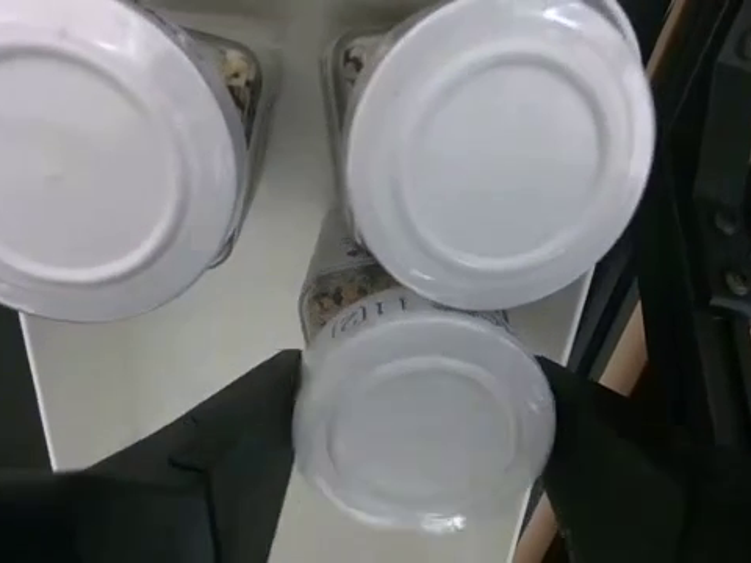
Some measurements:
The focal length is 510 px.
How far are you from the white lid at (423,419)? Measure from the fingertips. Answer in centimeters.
2.3 cm

